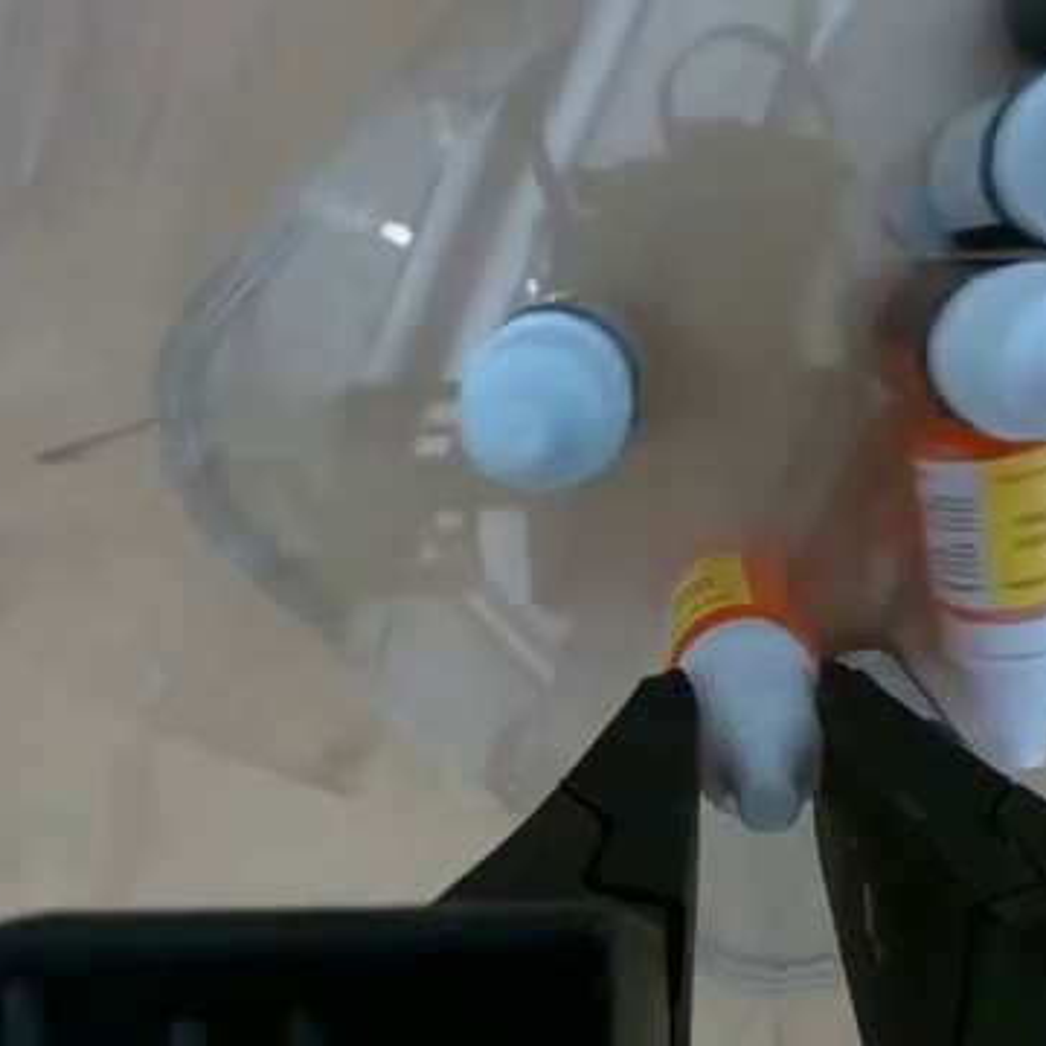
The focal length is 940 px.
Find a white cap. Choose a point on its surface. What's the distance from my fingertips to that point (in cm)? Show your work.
Where the fingertips would meet: at (743, 697), depth ~ 11.0 cm
White cap: at (1038, 353), depth ~ 8.4 cm
Ahead = object depth - fingertip depth = 8.4 - 11.0 = -2.6 cm
Right of the fingertips ~ 2.4 cm
Down from the fingertips ~ -3.5 cm
Straight-line distance = sqrt(ahead**2 + right**2 + down**2) = sqrt((-2.6)**2 + 2.4**2 + (-3.5)**2) = 5.0 cm
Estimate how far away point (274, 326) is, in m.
0.12
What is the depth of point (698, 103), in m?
0.12
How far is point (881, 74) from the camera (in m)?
0.12
